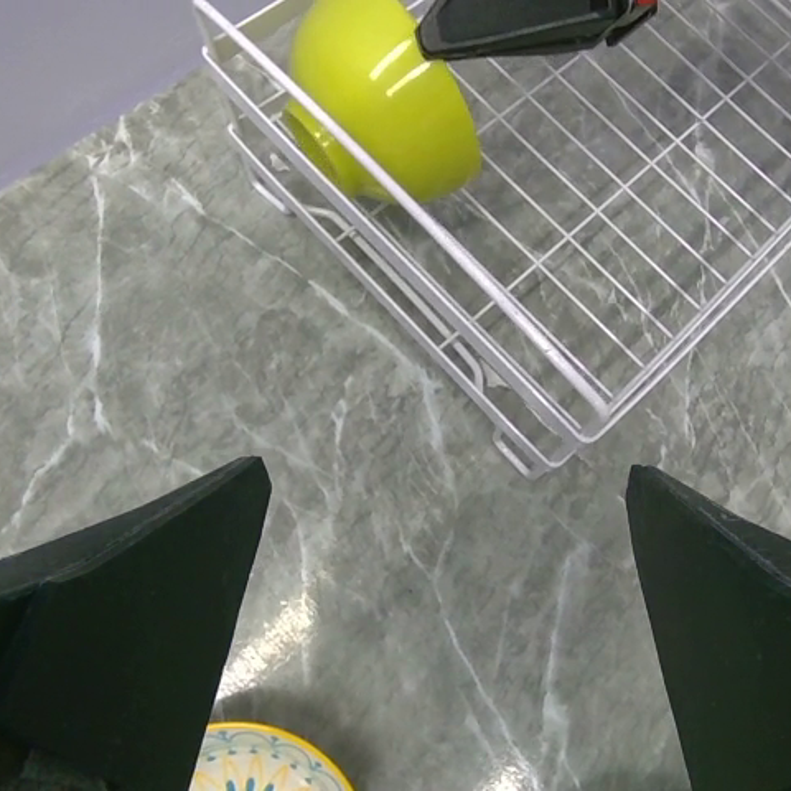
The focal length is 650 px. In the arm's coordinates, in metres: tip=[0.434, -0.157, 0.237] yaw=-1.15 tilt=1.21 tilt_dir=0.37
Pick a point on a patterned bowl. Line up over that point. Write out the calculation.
Patterned bowl: pixel (244, 757)
Spot straight below the gripper: (416, 556)
Error right in the image ≈ -0.079 m
Error up in the image ≈ -0.096 m
Image right, in the arm's axes = (cos(yaw), sin(yaw)) = (cos(-1.15), sin(-1.15)) = (0.408, -0.913)
Image up, in the arm's axes = (-sin(yaw), cos(yaw)) = (0.913, 0.408)
Move = error right × image right + error up × image up = -0.079 × (0.408, -0.913) + (-0.096) × (0.913, 0.408) = (-0.120, 0.033) m
Target = tip + move = (0.434, -0.157) + (-0.120, 0.033) = (0.314, -0.124) m
Length of the move = √((-0.120)² + 0.033²) = 0.124 m
Lined up to begin with (within 0.02 m)? 0.124 ≥ 0.02, so no
